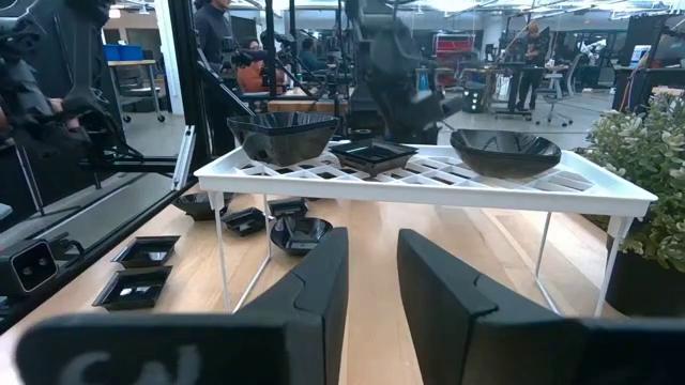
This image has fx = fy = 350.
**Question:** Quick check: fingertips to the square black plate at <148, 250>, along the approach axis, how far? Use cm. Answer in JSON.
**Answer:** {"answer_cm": 29.9}

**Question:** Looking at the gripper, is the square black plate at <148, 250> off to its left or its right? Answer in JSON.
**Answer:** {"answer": "left"}

